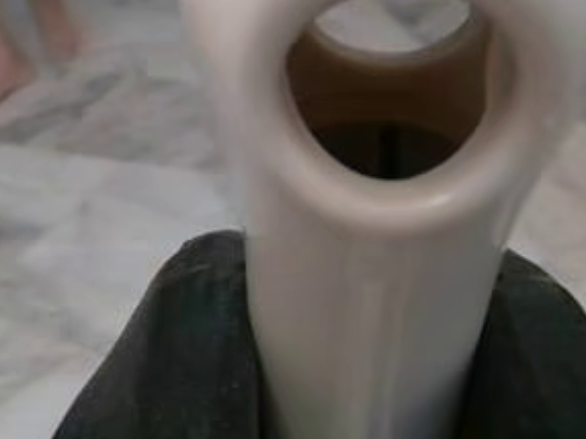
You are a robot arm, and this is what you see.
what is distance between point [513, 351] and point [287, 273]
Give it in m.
The distance from point [513, 351] to point [287, 273] is 0.024 m.

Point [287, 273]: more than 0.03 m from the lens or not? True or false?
True

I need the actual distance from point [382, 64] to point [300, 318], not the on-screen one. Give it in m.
The 3D distance between point [382, 64] and point [300, 318] comes to 0.022 m.

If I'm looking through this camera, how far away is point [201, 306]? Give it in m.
Point [201, 306] has a depth from the camera of 0.075 m.

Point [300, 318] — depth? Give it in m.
Point [300, 318] has a depth from the camera of 0.067 m.

